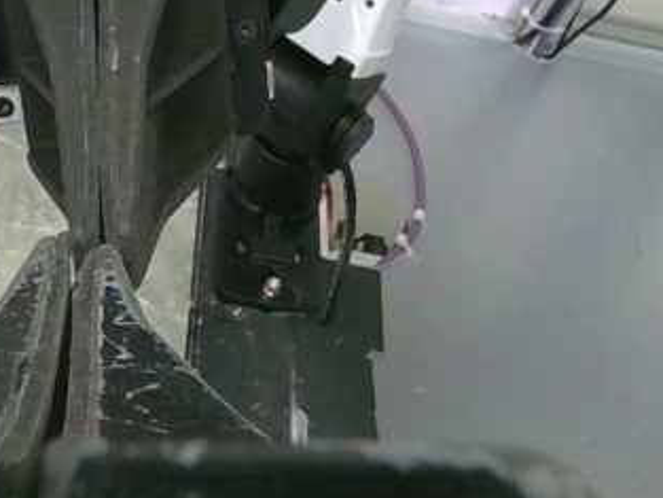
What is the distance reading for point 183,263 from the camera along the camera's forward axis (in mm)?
614

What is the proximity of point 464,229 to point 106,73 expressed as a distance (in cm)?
56.6

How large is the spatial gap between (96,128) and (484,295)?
1.775 feet

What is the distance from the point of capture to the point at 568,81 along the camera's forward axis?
2.879 feet

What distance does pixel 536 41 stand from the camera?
88.5 cm

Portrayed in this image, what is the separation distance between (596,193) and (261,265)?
30.8cm

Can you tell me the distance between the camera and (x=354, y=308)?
24.90 inches

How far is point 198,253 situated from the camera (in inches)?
24.49

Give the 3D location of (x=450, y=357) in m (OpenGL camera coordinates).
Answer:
(0.072, -0.068, -0.636)

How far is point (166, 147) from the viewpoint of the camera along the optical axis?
0.197 m

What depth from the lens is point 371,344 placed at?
0.619 metres

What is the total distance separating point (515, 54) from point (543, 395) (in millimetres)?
362

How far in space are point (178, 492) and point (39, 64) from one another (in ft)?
0.611

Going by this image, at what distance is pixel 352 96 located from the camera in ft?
1.815

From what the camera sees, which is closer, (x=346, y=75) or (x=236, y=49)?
(x=236, y=49)

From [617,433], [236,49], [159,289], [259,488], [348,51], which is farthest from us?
[617,433]

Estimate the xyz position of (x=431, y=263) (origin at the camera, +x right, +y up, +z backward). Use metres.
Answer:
(0.066, -0.009, -0.682)

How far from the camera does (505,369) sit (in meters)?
0.644

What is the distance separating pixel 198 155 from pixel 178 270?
41.2 cm

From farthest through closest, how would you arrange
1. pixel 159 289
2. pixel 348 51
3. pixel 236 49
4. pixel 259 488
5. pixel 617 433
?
1. pixel 617 433
2. pixel 159 289
3. pixel 348 51
4. pixel 236 49
5. pixel 259 488

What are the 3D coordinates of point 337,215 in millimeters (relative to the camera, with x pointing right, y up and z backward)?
(2, 25, -676)

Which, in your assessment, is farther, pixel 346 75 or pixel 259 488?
pixel 346 75
